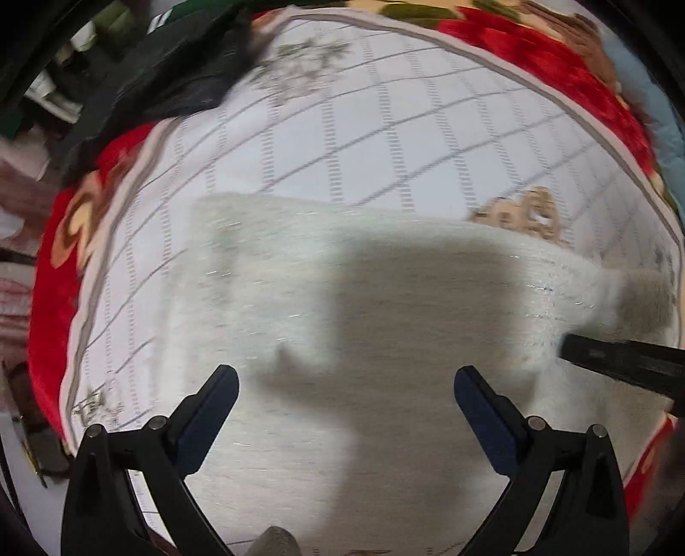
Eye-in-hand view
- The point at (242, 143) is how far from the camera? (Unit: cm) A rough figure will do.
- about 20 centimeters
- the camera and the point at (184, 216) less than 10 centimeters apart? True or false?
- false
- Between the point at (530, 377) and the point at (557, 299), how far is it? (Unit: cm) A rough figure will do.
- about 6 centimeters
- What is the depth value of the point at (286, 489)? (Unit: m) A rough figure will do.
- about 0.15 meters
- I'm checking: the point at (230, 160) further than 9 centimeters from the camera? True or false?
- true
